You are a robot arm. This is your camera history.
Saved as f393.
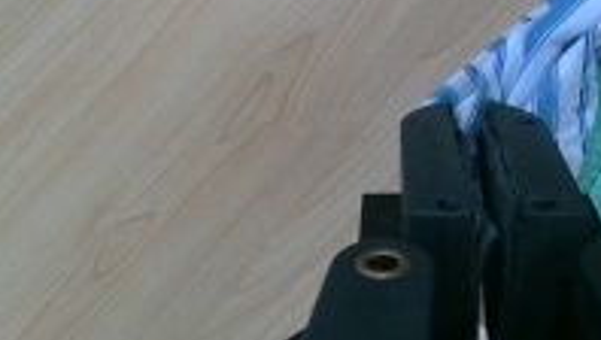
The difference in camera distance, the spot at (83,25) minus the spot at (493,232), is 23.8 cm.
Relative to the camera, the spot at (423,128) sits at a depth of 9.3 cm.
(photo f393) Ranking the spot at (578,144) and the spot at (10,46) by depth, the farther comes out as the spot at (10,46).
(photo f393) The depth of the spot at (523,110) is 9.0 cm.
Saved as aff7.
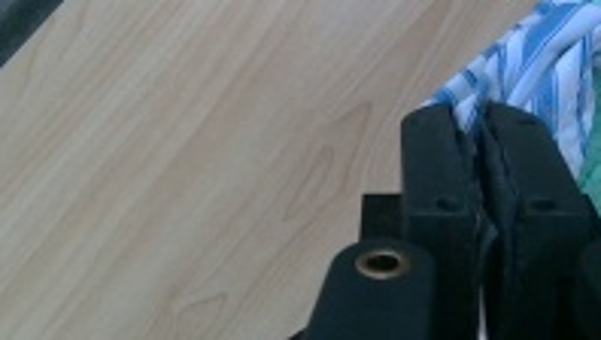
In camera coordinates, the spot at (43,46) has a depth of 36.2 cm.
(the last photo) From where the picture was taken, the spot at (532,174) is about 7.6 cm away.
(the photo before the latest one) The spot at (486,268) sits 8.5 cm from the camera.
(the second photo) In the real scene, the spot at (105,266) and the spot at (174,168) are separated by 5.0 cm, point to point.
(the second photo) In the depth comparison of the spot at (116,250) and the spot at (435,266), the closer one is the spot at (435,266).
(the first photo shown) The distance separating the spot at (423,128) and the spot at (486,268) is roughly 2.2 cm.
